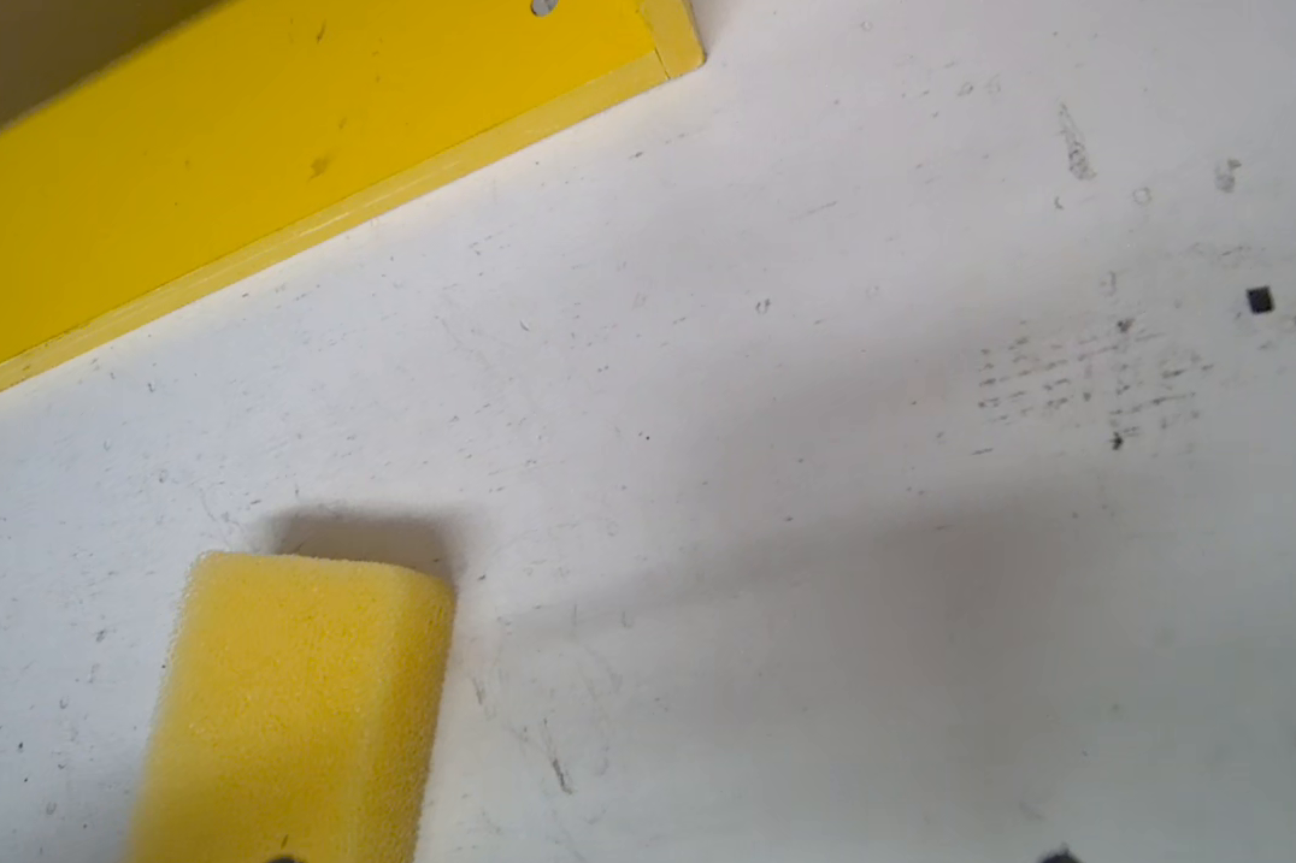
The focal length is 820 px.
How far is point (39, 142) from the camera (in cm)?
32.4
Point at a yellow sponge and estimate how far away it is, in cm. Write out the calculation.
Location: (294, 723)
Opposite edges: (138, 804), (413, 850)
Size in pixels = sqrt((413 - 138)^2 + (850 - 804)^2) = 279 px
Actual size ≈ 7.2 cm
Distance from the camera = focal length * actual size / size in pixels = 820 * 7.2 / 279 = 21.2 cm
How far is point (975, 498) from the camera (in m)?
0.19
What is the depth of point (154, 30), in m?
0.32
